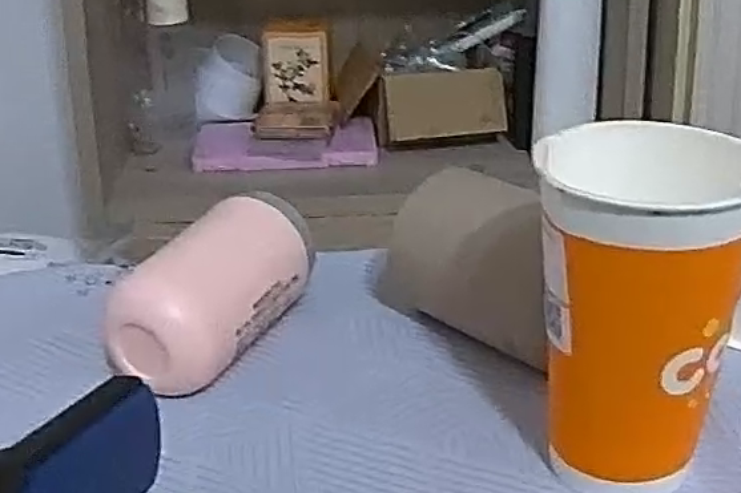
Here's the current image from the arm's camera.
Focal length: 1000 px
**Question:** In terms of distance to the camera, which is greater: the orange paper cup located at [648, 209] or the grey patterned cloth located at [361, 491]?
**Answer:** the grey patterned cloth

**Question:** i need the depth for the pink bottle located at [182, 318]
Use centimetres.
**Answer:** about 41.5 centimetres

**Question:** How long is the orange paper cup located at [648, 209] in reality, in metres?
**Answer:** about 0.146 metres

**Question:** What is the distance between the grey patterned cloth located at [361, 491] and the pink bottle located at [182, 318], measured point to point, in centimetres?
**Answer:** about 10.8 centimetres

